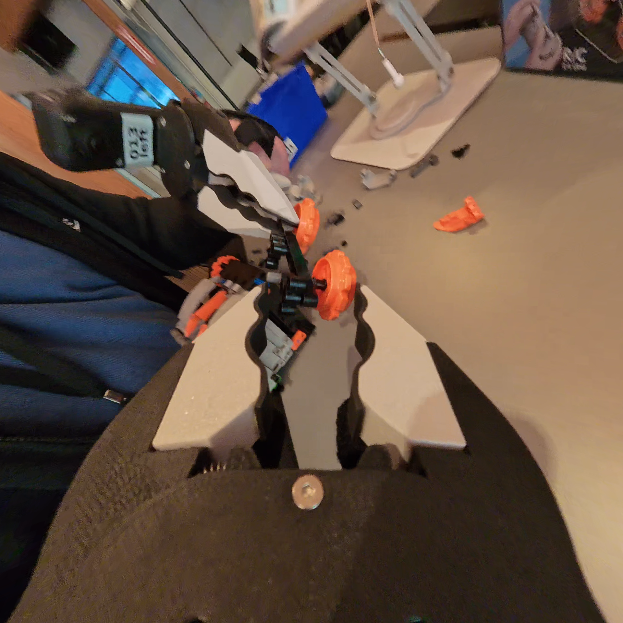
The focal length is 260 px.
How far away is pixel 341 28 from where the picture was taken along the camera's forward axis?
3.63 meters

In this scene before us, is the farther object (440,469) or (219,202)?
(219,202)

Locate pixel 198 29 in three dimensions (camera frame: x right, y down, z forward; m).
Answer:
(-2.006, -5.026, 4.651)

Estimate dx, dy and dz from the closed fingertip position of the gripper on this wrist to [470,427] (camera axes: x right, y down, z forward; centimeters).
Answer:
(3.9, 4.4, -8.7)

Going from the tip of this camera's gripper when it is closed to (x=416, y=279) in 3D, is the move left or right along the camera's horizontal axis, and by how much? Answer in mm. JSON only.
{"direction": "right", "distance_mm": 103}

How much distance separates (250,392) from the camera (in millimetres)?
73

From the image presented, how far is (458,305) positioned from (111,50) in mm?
6667

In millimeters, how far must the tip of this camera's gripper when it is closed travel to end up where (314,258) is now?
238

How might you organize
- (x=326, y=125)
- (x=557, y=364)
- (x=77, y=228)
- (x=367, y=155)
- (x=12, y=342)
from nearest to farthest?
1. (x=557, y=364)
2. (x=12, y=342)
3. (x=77, y=228)
4. (x=367, y=155)
5. (x=326, y=125)

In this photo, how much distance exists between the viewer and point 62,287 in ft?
0.91

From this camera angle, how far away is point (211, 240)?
0.42 m

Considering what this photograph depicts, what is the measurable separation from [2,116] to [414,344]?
0.97 meters

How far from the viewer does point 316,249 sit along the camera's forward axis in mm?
390

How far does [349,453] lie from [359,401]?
0.18 m

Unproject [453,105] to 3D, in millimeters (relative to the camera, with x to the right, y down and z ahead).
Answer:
(178, -258, 328)

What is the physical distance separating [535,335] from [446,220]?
13.5 centimetres

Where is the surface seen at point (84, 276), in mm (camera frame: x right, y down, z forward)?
(-262, -41, 303)

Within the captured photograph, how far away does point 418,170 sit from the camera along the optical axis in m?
0.32

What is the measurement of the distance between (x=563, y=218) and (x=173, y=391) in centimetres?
28.0

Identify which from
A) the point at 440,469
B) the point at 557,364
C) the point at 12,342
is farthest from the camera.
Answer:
the point at 12,342

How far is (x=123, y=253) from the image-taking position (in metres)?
0.36

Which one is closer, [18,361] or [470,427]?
[470,427]

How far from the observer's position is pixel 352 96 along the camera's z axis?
0.55 metres

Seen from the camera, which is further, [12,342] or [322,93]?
[322,93]

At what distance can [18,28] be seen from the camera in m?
3.28

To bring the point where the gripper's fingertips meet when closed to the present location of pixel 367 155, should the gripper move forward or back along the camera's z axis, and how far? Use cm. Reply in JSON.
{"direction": "forward", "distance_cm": 25.3}

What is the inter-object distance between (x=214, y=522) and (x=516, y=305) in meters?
0.23
